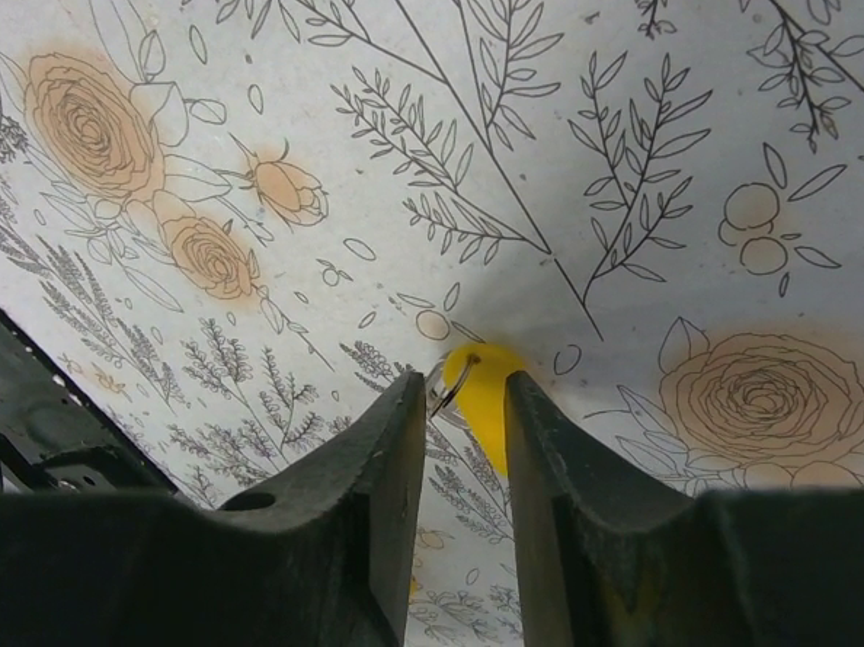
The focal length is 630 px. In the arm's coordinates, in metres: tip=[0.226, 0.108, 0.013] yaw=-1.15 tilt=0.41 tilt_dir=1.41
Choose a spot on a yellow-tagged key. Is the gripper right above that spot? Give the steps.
Yellow-tagged key: pixel (480, 396)
Where the gripper would land: (472, 365)
Offset right in the image ≈ 0.003 m
Offset up in the image ≈ -0.007 m
Image right, in the arm's axes = (cos(yaw), sin(yaw)) = (cos(-1.15), sin(-1.15)) = (0.408, -0.913)
Image up, in the arm's axes = (-sin(yaw), cos(yaw)) = (0.913, 0.408)
Move = offset right * image right + offset up * image up = 0.003 * (0.408, -0.913) + (-0.007) * (0.913, 0.408) = (-0.005, -0.006) m
Goal = tip + move = (0.226, 0.108) + (-0.005, -0.006) = (0.221, 0.102) m
Distance to move = sqrt((-0.005)^2 + (-0.006)^2) = 0.008 m
Lined up (within 0.02 m)? 0.008 < 0.02, so yes
